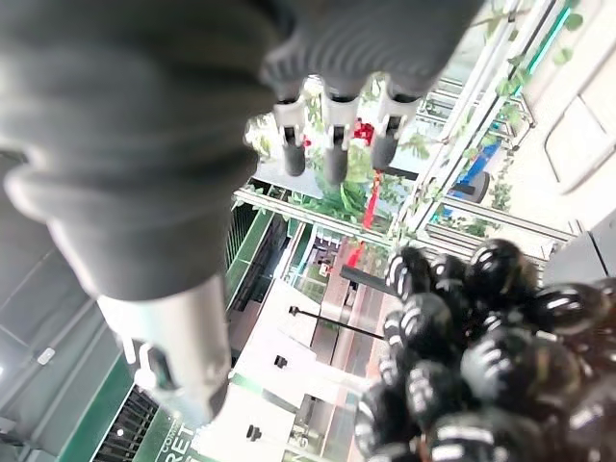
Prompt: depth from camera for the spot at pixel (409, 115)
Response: Around 15.2 cm.

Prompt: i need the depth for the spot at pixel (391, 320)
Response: It's about 11.7 cm away.

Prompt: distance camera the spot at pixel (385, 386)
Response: 10.6 cm, roughly.

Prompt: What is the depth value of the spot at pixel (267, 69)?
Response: I'd say 6.1 cm.

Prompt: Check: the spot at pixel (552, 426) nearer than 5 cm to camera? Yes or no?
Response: No

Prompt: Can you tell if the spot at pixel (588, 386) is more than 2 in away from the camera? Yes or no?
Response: Yes

